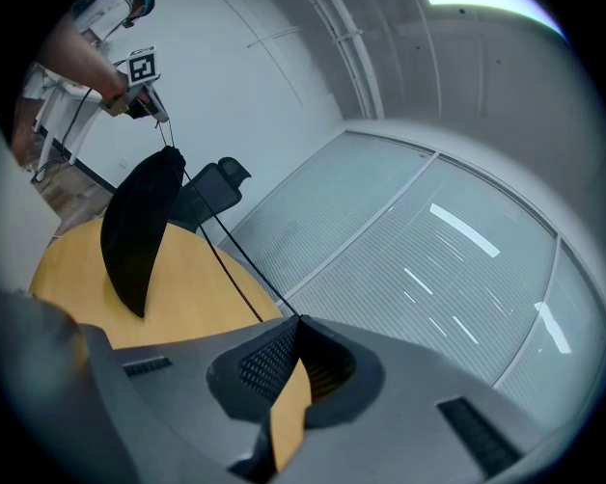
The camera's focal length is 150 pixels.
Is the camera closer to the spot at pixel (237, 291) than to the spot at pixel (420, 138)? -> yes
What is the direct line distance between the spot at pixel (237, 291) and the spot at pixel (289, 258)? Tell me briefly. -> Roughly 17.6 inches in a straight line.
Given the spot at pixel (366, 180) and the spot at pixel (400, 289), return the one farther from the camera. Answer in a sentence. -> The spot at pixel (366, 180), it's more distant.
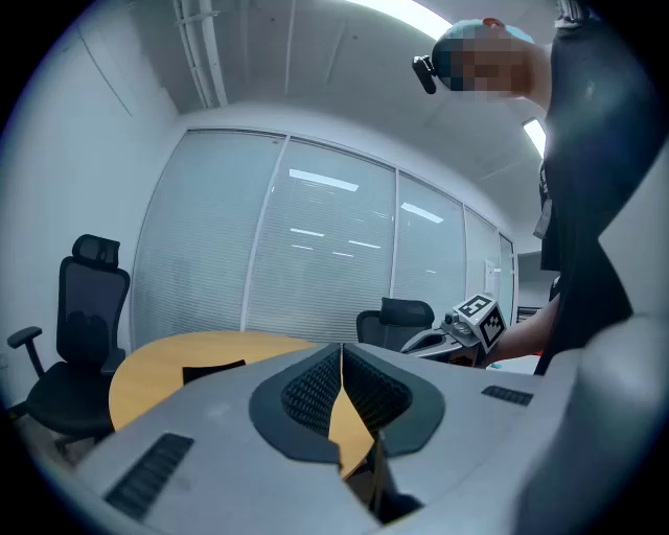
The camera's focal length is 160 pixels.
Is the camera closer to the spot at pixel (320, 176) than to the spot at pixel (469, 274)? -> yes
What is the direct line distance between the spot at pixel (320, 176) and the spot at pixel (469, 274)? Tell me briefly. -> Roughly 75.5 inches in a straight line.
